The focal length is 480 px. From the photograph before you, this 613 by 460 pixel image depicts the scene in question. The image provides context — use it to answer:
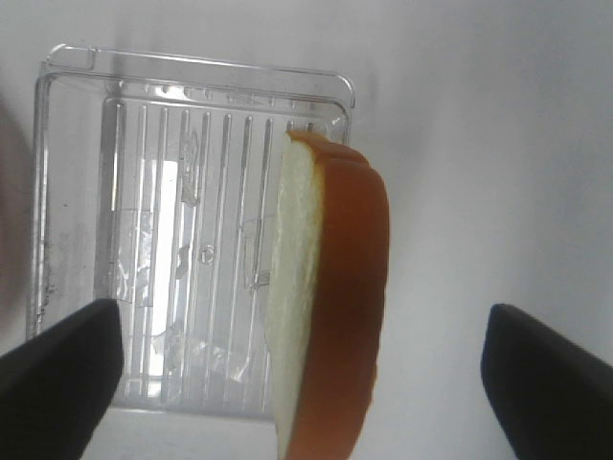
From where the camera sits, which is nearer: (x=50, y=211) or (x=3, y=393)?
(x=3, y=393)

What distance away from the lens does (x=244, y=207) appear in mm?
250

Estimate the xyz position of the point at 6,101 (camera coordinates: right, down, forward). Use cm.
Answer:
(-15.2, -5.7, 24.5)

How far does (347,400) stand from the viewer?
0.122 m

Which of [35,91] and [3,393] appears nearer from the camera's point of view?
[3,393]

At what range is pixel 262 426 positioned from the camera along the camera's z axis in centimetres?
27.1

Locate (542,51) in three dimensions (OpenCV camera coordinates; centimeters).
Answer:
(11.6, -7.9, 23.8)

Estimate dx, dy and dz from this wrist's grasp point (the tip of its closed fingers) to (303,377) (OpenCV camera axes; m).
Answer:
(-0.001, 0.010, 0.001)

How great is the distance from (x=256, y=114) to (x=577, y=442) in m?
0.196

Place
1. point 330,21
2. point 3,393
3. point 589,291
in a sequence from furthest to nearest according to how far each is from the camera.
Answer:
1. point 589,291
2. point 330,21
3. point 3,393

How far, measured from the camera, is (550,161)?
9.67 inches

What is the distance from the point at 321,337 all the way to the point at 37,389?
0.061 metres

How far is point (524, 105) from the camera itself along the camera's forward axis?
242 millimetres

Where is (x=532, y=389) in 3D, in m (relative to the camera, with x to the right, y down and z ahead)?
(0.047, 0.037, 0.100)

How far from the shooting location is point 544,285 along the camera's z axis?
0.842ft

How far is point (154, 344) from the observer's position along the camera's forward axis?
0.263m

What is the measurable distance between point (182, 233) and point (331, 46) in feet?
0.402

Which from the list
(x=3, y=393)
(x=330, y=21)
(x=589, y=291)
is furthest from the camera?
(x=589, y=291)

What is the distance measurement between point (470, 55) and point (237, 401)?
22.1cm

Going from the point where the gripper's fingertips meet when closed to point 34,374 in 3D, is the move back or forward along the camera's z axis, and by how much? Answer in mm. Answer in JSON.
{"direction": "back", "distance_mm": 37}

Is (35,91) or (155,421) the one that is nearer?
(35,91)

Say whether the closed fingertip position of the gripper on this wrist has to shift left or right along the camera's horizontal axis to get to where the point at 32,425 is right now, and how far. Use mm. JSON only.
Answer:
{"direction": "left", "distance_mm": 47}

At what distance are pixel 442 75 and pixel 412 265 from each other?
0.099 m

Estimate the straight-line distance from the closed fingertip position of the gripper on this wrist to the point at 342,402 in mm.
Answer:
19

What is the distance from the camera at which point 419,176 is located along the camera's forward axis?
0.247 metres

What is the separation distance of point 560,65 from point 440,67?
59mm

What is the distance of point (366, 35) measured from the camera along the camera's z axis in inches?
9.35
